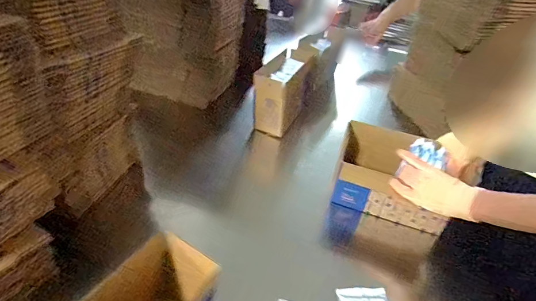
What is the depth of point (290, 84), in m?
0.951
